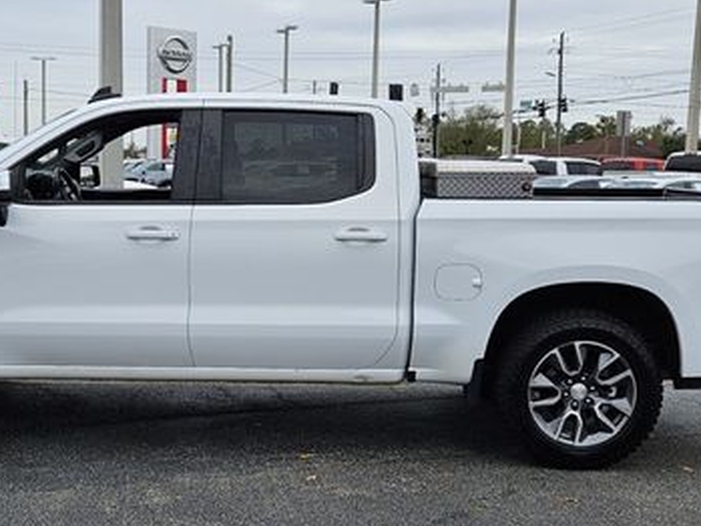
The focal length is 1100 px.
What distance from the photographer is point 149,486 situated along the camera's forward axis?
5321mm

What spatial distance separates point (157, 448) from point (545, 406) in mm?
2116

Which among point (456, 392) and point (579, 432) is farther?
point (456, 392)

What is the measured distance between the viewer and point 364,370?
5.81 m

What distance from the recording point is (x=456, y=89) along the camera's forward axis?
3574 cm

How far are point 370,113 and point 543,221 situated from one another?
1.08 meters

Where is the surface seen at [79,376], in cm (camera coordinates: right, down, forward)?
(-145, 61, 577)

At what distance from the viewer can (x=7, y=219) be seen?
5.60 m

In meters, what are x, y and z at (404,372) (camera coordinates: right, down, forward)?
(0.28, 0.58, 5.82)

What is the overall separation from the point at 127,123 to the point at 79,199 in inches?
19.5

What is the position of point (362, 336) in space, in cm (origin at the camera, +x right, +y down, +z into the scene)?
(6, 38, 573)

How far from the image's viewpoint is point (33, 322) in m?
5.64

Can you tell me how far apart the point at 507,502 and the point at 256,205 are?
1952 mm

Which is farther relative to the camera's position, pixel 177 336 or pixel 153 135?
pixel 153 135

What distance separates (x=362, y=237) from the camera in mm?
5677

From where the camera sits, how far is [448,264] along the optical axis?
18.8ft

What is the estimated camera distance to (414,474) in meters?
5.73

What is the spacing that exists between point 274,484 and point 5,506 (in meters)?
1.31

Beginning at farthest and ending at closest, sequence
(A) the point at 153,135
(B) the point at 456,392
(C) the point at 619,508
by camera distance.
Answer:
(A) the point at 153,135 > (B) the point at 456,392 > (C) the point at 619,508

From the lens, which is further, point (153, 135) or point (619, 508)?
point (153, 135)

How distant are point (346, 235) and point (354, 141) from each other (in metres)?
0.53

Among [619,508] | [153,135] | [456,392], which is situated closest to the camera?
[619,508]

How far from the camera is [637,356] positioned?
19.0ft
